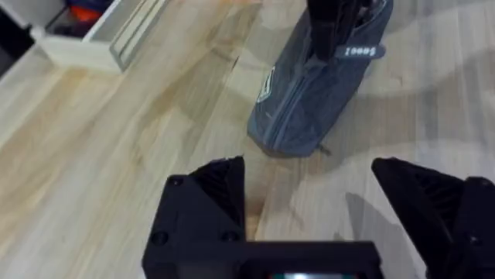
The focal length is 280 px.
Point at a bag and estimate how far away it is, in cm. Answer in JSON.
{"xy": [313, 80], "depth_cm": 24.6}
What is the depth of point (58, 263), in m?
0.260
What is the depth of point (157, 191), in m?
0.290
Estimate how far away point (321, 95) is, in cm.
26.1
